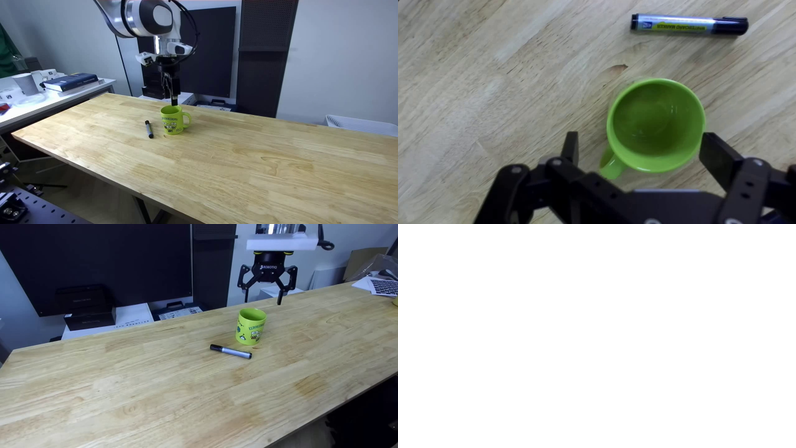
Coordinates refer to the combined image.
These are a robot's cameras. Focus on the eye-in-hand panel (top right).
Prompt: Guess the length of the black cap near (730, 25). (in cm) Use a full sentence.
Response: In real life, the black cap near (730, 25) is about 3.7 cm long.

Prompt: depth from camera for the black cap near (730, 25)
(in cm) Use a full sentence.
Response: From where the picture was taken, the black cap near (730, 25) is about 25.0 cm away.

Prompt: How far would I have to move to get from the black cap near (730, 25) to the yellow label near (679, 27) in a straight line, in cm? Use a full sentence.
Response: A string stretched from the black cap near (730, 25) to the yellow label near (679, 27) would measure 5.5 cm.

